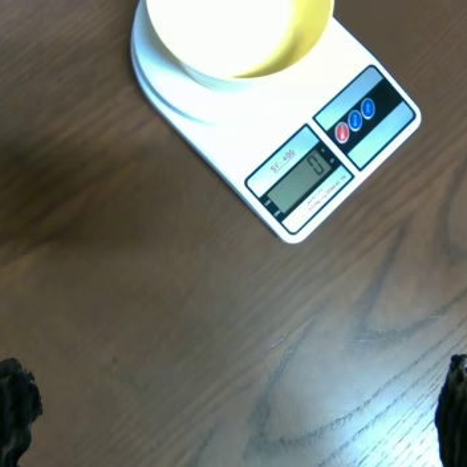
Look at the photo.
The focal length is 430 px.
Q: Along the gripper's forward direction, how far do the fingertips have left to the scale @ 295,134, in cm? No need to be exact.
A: ~26 cm
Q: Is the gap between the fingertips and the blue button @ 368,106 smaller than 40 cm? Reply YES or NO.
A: YES
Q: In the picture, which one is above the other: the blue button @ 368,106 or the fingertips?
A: the blue button @ 368,106
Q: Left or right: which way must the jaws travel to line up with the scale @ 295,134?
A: right
